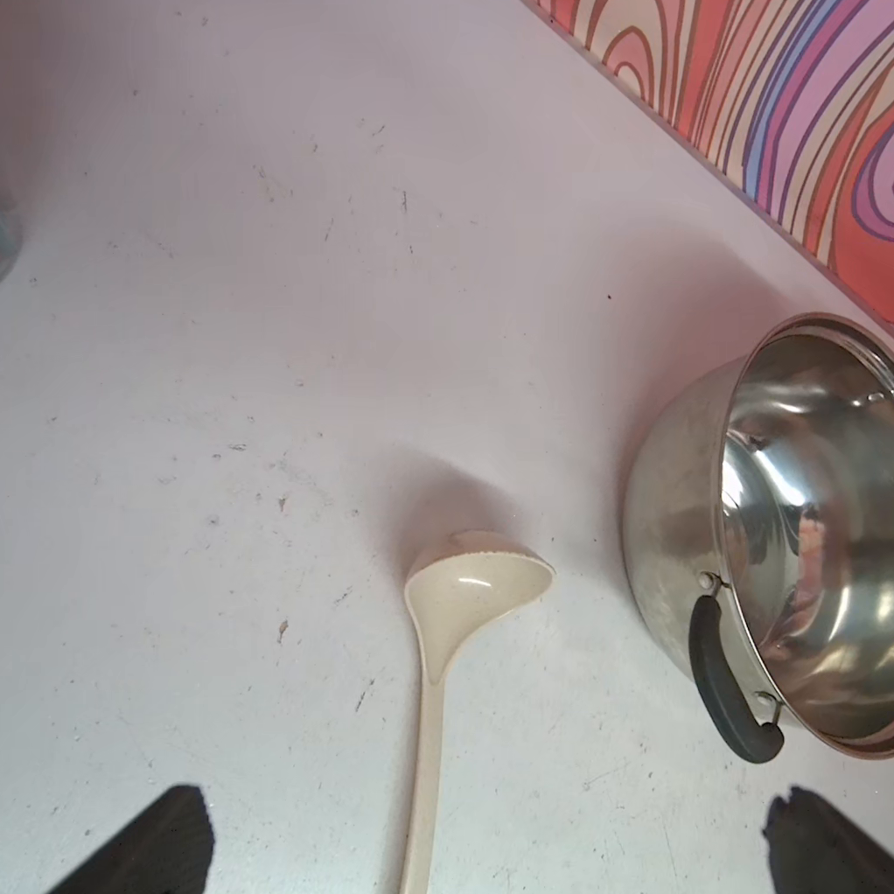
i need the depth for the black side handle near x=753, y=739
I'd estimate 288 millimeters.

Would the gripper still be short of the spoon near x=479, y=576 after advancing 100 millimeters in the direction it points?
Yes

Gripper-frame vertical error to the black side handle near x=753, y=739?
Go 144 millimeters down.

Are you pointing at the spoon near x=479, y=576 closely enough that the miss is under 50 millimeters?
No

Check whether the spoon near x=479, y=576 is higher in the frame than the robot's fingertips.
Yes.

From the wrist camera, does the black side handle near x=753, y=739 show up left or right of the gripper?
Right, that's it.

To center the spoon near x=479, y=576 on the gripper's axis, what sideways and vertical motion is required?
Go 7 millimeters left and 103 millimeters down.

